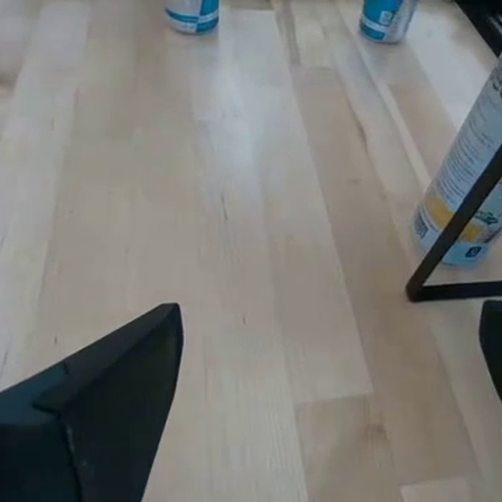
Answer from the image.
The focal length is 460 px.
Query: If the image were cropped to keep only x >= width / 2, would the canned beverage at column 379, row 23 be cut out?
Result: no
Query: From the camera's view, which of left or right makes the statement 'the canned beverage at column 379, row 23 lies to the ___ of the can at column 197, row 23' untrue?
Result: left
